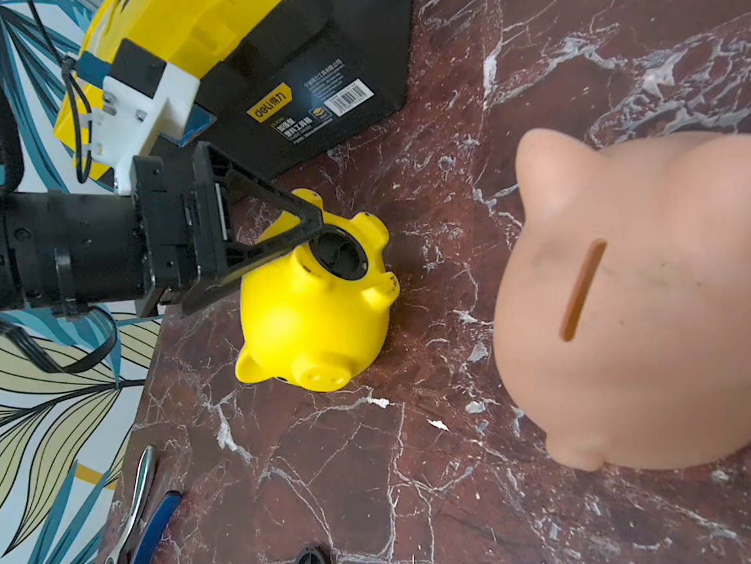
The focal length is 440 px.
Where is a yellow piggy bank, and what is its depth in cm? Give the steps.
Position in the image: (314, 299)
Edge pixels: (312, 390), (325, 213)
Size in the image = sqrt((325 - 312)**2 + (390 - 213)**2) = 177 px
Actual size ~ 10.8 cm
Distance from the camera = focal length * actual size / size in the image = 440 * 10.8 / 177 = 26.8 cm
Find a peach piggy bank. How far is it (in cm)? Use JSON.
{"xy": [660, 299], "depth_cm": 13.0}
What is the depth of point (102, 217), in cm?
23.1
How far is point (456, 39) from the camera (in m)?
0.36
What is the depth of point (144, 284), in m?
0.24
